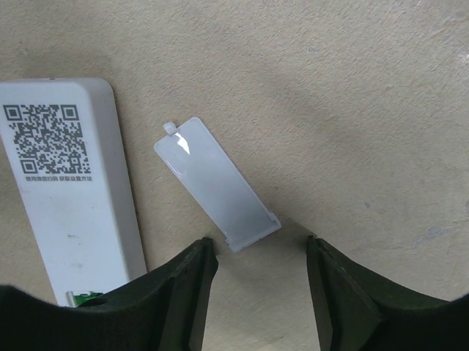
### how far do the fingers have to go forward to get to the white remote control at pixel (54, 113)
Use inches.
0.3 inches

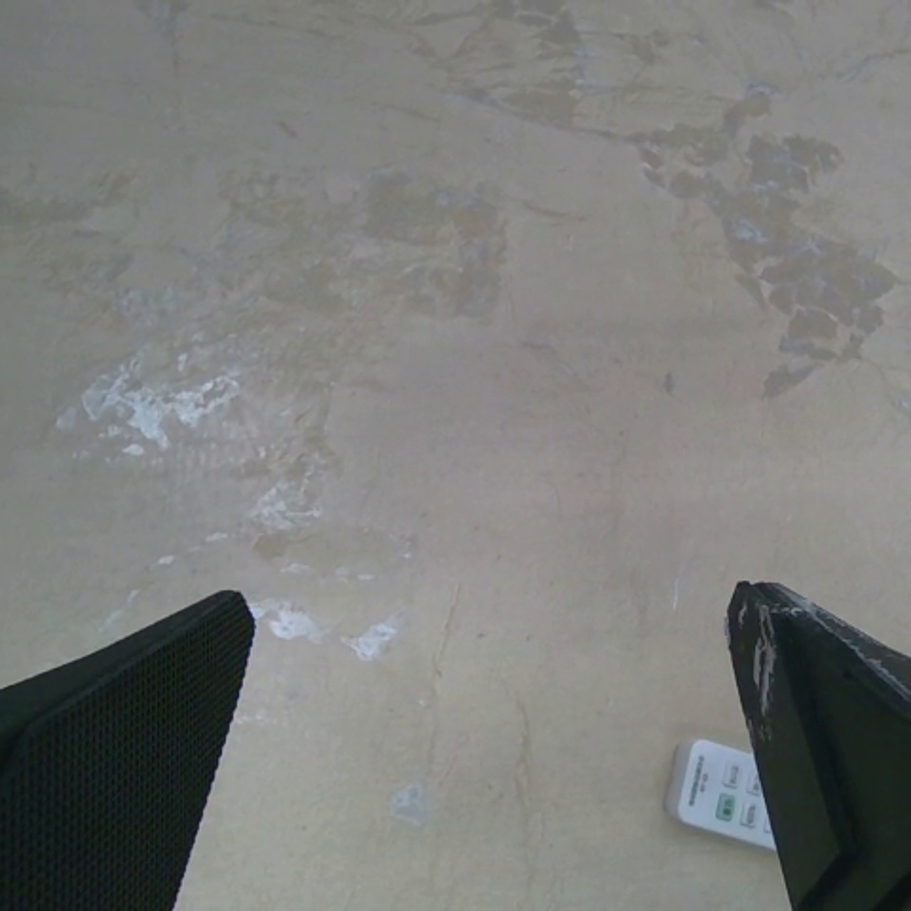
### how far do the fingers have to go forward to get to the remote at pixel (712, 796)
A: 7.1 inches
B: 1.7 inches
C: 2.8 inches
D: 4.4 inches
B

